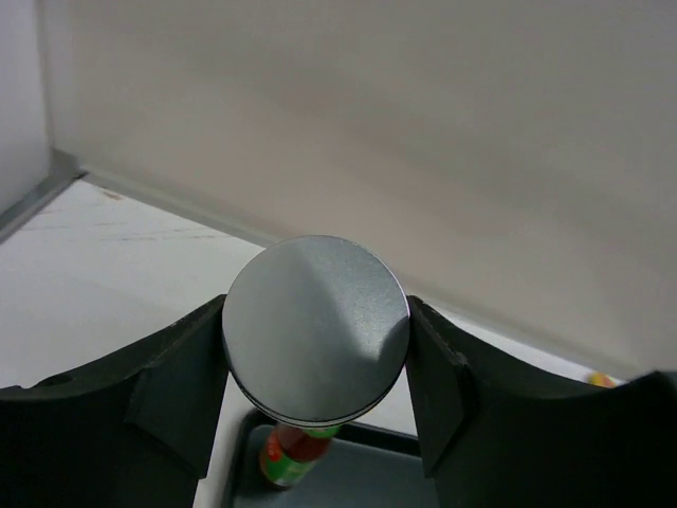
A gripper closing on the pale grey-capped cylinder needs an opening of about 5.5 centimetres.
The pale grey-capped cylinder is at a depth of 12.5 centimetres.
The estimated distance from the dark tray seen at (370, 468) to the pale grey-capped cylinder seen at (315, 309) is 42.6 centimetres.
